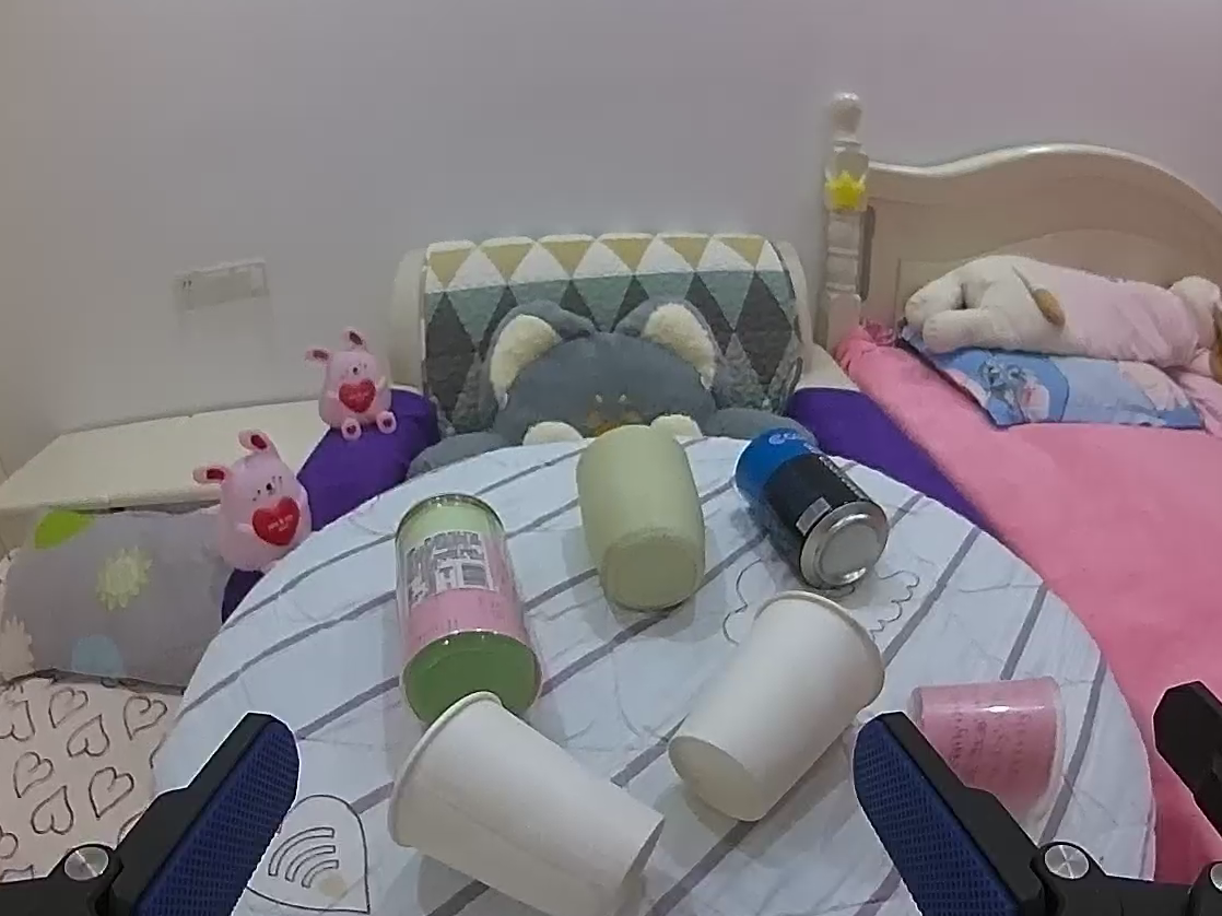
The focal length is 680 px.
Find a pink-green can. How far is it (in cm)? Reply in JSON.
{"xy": [467, 608], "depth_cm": 29.9}
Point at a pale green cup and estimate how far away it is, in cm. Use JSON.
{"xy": [641, 521], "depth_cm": 37.2}
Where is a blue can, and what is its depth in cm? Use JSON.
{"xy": [809, 504], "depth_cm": 38.6}
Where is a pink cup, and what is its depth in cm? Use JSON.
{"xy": [990, 740], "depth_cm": 22.5}
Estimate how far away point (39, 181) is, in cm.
104.3
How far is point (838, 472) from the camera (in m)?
0.401
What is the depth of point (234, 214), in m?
1.151
